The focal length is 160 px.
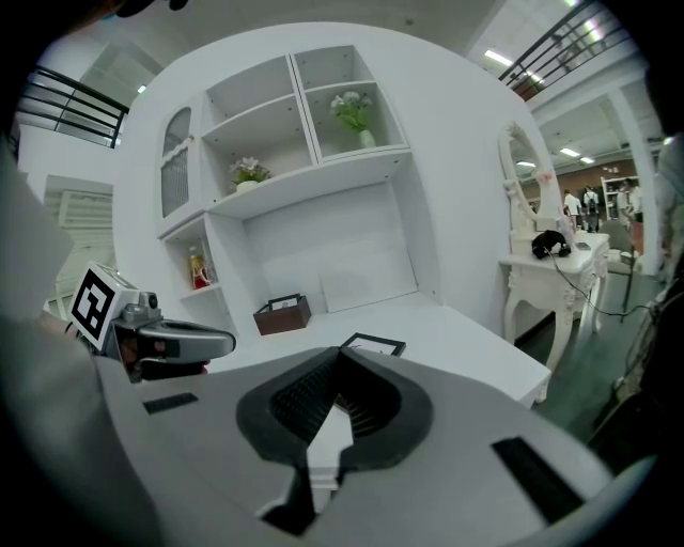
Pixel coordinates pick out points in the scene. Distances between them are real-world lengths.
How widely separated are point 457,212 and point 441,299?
0.492 metres

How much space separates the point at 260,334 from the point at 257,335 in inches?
0.94

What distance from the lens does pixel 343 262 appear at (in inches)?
27.40

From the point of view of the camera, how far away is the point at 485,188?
65.3cm

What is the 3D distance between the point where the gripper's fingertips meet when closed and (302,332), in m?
0.500

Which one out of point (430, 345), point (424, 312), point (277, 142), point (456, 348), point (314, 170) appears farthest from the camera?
point (277, 142)

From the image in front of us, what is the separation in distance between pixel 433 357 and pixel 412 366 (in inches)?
11.82

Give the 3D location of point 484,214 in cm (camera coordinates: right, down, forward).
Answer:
(75.6, -30.1, 67.5)

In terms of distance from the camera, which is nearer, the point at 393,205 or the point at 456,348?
the point at 456,348

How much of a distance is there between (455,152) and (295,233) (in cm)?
91.5

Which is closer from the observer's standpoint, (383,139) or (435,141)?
(383,139)

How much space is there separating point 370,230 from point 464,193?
540 mm

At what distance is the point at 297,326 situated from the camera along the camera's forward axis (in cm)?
58.9

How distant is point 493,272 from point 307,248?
1016 mm

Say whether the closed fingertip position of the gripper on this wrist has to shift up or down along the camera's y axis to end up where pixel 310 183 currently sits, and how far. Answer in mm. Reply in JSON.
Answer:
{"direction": "up", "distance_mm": 351}

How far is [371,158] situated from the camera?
42.5 centimetres

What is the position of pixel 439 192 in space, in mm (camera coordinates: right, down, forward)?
(461, -372, 663)

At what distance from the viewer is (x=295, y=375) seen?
6.3 cm

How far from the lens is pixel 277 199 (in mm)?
561

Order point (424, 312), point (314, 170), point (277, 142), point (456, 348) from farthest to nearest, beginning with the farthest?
point (277, 142), point (424, 312), point (314, 170), point (456, 348)

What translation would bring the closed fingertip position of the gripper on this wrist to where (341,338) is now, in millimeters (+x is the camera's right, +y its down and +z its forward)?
(1, 153, 362)

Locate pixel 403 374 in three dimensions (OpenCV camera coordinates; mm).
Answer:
(27, 47, 63)

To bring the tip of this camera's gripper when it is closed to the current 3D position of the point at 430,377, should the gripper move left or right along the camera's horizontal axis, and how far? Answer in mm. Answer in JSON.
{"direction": "right", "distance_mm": 44}

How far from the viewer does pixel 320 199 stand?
0.666 metres

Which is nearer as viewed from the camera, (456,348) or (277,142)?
(456,348)

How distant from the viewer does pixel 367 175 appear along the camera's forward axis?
0.551m

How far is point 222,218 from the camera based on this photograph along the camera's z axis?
51.4 centimetres
